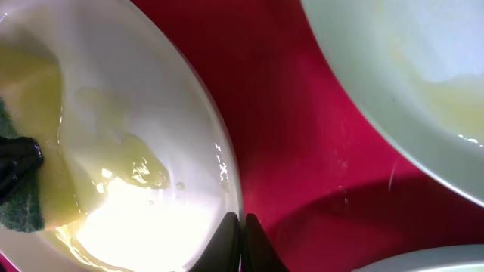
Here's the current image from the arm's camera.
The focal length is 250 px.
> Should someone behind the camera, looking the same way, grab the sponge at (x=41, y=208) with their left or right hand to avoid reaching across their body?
left
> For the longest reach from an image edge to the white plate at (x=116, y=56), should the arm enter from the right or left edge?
right
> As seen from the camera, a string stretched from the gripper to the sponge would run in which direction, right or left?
left
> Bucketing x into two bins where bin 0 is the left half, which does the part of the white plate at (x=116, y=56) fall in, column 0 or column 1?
column 0
